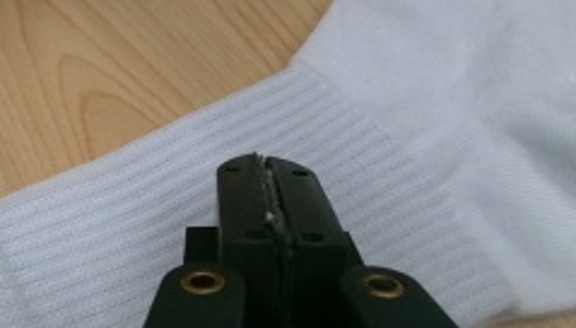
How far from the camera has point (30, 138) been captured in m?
0.123

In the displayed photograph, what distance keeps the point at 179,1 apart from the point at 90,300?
97 mm

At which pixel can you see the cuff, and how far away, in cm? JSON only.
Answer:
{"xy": [167, 220], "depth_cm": 9.9}

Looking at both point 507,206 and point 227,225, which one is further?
point 507,206

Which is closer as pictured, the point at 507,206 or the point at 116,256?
the point at 116,256

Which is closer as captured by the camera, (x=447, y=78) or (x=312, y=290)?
(x=312, y=290)

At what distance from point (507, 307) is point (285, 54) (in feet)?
0.271

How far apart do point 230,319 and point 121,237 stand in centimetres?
4.1

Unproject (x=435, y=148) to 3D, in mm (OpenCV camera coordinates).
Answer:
(36, -4, 136)

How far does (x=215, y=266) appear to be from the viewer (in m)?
0.073

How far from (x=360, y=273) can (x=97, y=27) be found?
0.355ft

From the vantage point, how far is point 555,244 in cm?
12.6

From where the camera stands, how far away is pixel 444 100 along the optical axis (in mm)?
144

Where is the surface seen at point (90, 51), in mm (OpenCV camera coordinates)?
(-54, -31, 139)

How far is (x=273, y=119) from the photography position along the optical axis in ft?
0.419

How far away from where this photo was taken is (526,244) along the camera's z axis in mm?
125

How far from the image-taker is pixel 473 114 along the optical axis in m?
0.142

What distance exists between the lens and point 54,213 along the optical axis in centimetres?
11.3
